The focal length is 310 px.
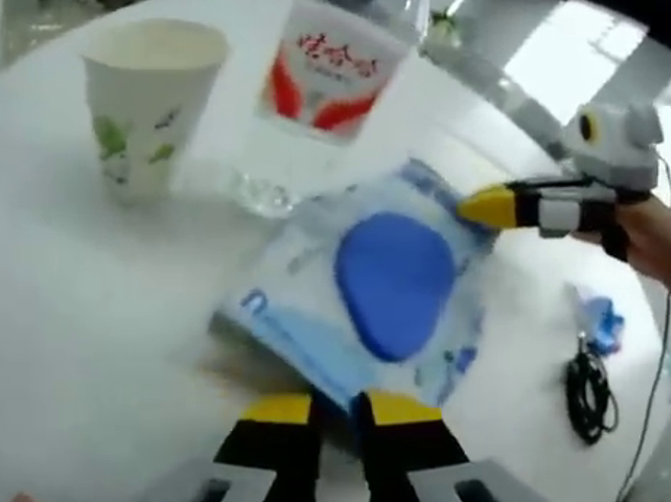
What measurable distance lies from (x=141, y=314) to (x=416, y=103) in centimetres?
46.6

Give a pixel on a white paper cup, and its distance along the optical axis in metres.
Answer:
[144,109], 0.094 metres

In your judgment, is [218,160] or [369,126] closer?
[218,160]

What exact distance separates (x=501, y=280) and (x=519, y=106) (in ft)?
8.622

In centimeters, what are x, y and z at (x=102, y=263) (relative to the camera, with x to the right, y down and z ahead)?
(-10.8, 0.5, 11.3)

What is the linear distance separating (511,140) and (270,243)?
81.6cm

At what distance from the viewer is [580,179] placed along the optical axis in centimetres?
20.1

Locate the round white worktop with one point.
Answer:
(35, 312)

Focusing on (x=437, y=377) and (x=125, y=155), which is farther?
(x=437, y=377)

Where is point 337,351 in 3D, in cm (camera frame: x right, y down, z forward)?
(0.1, 4.3, 12.6)

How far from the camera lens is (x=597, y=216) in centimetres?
16.8

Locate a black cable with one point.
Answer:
[587, 392]

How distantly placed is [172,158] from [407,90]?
0.454 m

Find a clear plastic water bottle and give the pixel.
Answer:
(340, 66)

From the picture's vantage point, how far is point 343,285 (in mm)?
150

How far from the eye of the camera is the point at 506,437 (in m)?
0.156

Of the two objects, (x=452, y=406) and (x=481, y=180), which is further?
(x=481, y=180)

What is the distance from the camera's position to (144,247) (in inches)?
5.03

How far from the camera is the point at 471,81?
6.874 feet

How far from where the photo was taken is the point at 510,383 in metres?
0.186

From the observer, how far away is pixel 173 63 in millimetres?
88
